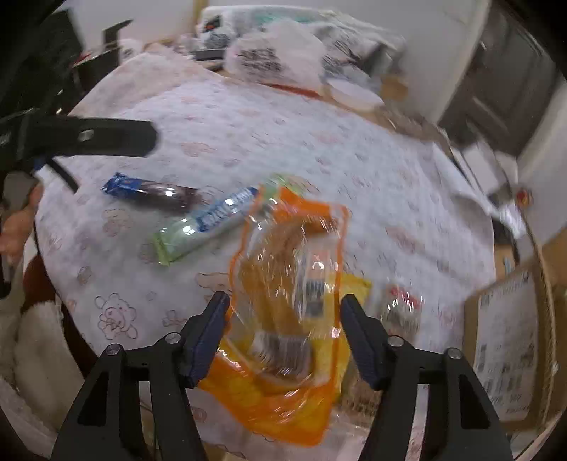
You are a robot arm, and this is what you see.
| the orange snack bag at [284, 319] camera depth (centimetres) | 13 |
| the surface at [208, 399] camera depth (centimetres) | 11 |
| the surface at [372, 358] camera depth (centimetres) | 7 |
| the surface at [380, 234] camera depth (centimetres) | 21 |
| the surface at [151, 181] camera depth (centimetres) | 20 |
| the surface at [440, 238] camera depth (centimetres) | 23 |
